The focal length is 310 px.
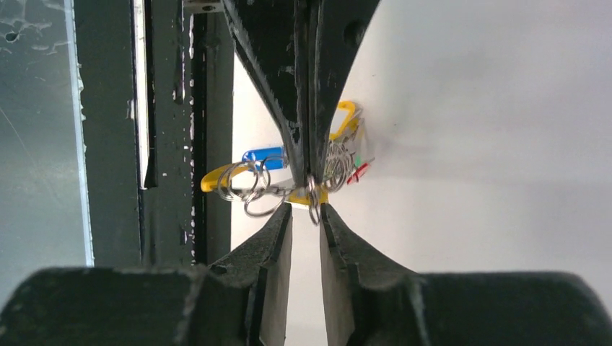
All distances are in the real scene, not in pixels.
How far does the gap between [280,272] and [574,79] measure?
1.104 feet

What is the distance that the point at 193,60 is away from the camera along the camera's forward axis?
12.02 inches

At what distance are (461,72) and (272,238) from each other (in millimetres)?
270

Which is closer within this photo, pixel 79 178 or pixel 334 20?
pixel 334 20

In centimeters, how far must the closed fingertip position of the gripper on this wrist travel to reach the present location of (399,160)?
18.5

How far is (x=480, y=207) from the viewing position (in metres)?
0.310

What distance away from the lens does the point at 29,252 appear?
35.9cm

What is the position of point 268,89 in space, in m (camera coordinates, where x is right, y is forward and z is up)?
(-0.015, 0.111, 0.030)

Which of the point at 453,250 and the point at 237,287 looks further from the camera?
the point at 453,250

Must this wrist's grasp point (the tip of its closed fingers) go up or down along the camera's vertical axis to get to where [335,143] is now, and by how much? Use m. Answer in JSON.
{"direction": "up", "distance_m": 0.045}

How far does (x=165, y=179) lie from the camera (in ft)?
1.079

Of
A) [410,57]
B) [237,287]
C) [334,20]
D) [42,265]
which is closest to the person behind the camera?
[237,287]

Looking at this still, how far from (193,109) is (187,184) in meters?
0.079

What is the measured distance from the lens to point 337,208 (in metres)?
0.323

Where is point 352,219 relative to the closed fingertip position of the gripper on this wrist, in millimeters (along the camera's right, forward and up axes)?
(47, 174, -31)

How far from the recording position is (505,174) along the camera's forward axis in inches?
11.89

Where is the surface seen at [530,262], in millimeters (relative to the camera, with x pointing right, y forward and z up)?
(229, 317, -92)

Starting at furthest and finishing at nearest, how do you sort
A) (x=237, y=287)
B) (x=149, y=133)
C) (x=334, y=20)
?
1. (x=149, y=133)
2. (x=334, y=20)
3. (x=237, y=287)

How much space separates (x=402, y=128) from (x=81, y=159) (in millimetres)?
337

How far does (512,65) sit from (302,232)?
0.848 feet

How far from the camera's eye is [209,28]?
1.004 feet

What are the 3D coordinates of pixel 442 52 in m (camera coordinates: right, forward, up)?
(0.124, 0.285, 0.112)

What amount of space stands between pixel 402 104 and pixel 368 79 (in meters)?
0.041

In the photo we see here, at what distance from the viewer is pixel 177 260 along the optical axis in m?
0.345

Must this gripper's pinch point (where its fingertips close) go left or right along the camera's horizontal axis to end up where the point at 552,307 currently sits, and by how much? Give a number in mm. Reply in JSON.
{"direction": "right", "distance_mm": 27}

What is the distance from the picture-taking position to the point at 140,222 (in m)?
0.340
